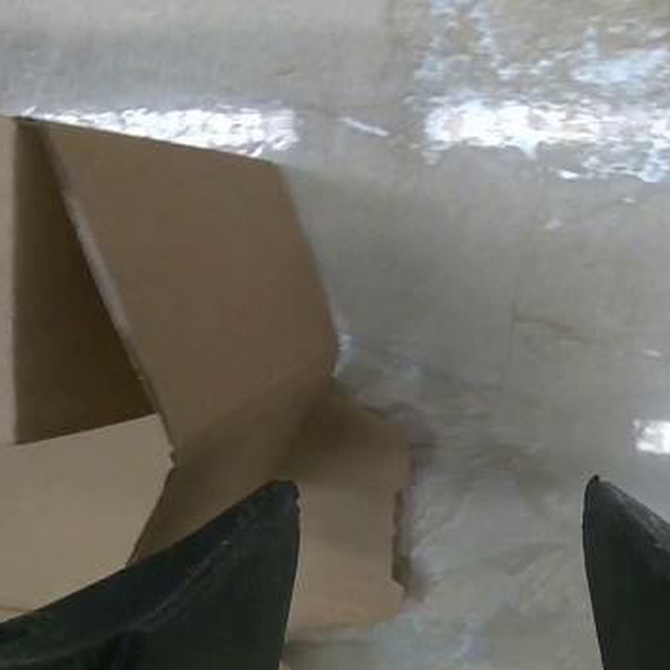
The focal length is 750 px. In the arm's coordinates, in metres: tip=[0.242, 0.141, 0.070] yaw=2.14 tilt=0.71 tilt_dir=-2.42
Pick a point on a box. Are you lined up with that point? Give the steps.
Box: at (80, 336)
Going straight down, the gripper lands at: (468, 434)
Offset right in the picture ≈ -0.054 m
Offset up in the picture ≈ 0.034 m
Picture right, in the arm's axes = (cos(yaw), sin(yaw)) = (cos(2.14), sin(2.14)) = (-0.539, 0.842)
Picture up, in the arm's axes = (-sin(yaw), cos(yaw)) = (-0.842, -0.539)
Move = offset right · picture right + offset up · picture up = -0.054 · (-0.539, 0.842) + 0.034 · (-0.842, -0.539) = (0.000, -0.064) m
New position = tip + move = (0.242, 0.141) + (0.000, -0.064) = (0.242, 0.077) m
Distance to move = √(0.000² + (-0.064)²) = 0.064 m
Lined up (within 0.02 m)? 0.064 ≥ 0.02, so no
